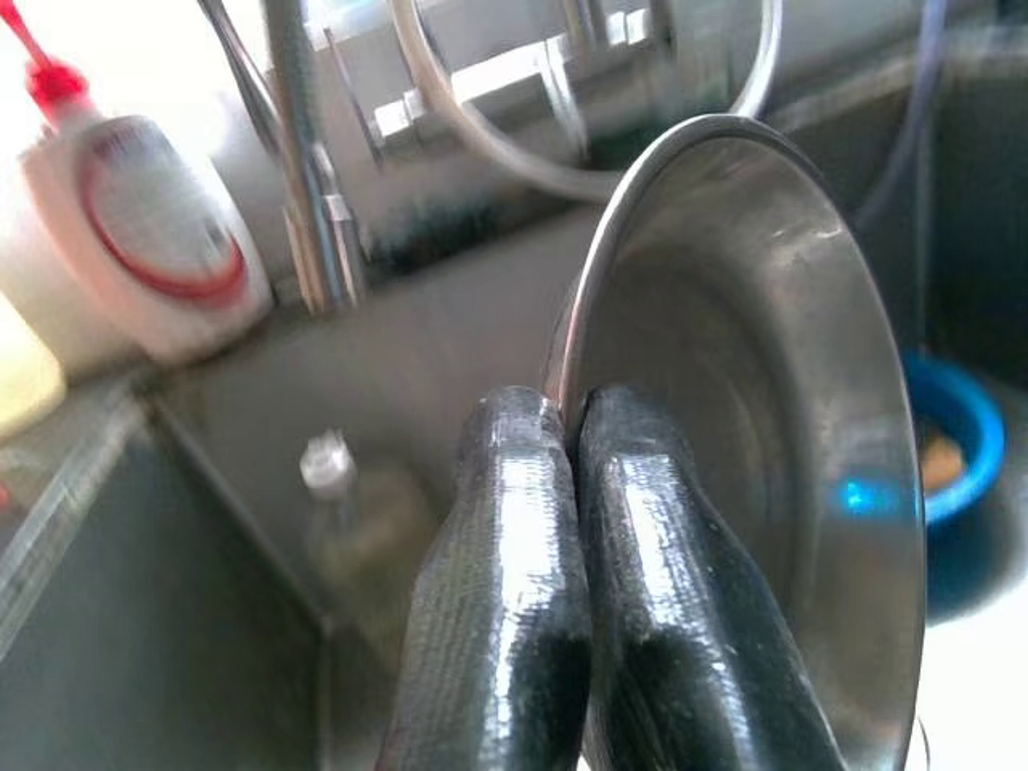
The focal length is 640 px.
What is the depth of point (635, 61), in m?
0.363
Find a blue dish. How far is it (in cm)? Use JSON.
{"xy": [948, 397], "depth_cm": 38.8}
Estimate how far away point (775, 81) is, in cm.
40.9
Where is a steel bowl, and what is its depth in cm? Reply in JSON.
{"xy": [723, 297], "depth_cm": 18.2}
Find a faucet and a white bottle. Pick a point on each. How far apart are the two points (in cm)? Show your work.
Faucet: pixel (326, 248), depth: about 21.4 cm
White bottle: pixel (140, 217), depth: about 33.2 cm
Offset across the image: about 14.0 cm
Depth offset = 33.2 - 21.4 = 11.8 cm
Distance = sqrt(offset across the image^2 + depth offset^2) = sqrt(14.0^2 + 11.8^2) = 18.3 cm
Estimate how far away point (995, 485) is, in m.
0.371
